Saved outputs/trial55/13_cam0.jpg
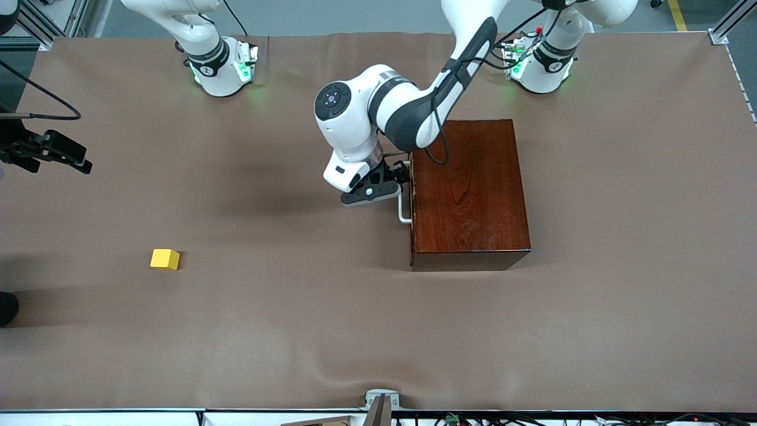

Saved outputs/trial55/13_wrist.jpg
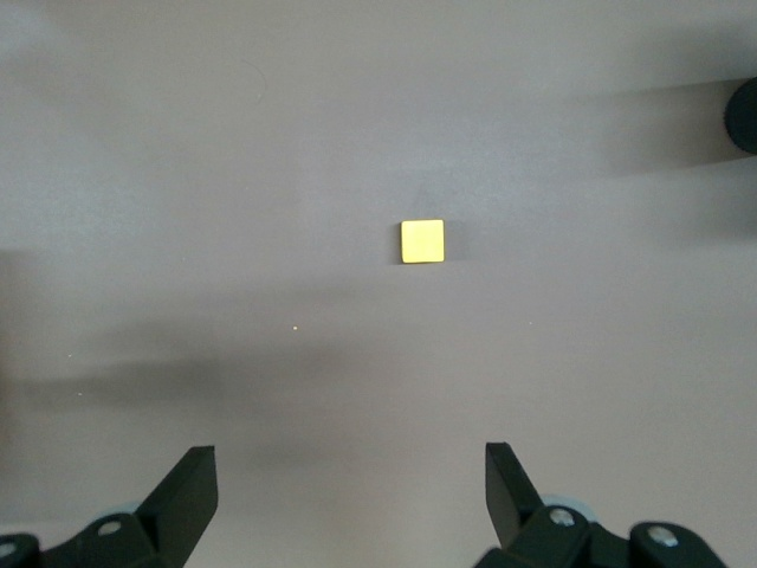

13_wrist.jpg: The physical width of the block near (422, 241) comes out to 54 millimeters.
